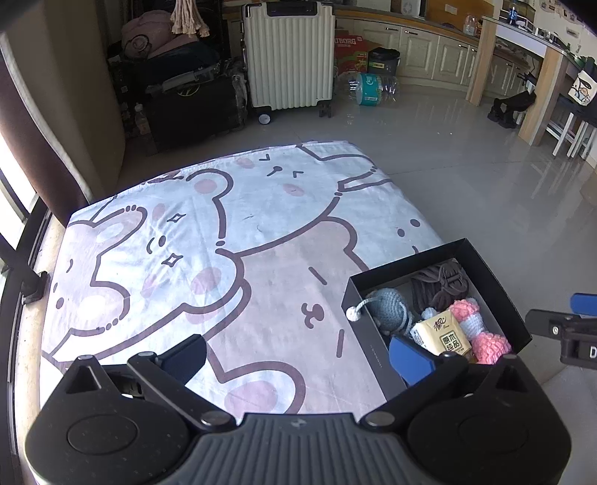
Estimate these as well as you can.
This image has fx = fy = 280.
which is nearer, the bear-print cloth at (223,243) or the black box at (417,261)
the black box
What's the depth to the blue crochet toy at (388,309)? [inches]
11.8 inches
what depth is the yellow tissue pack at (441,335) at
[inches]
10.5 inches
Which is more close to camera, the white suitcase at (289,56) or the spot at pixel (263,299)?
the spot at pixel (263,299)
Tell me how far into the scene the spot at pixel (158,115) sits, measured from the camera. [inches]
32.3 inches
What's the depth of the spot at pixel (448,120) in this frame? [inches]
46.5 inches
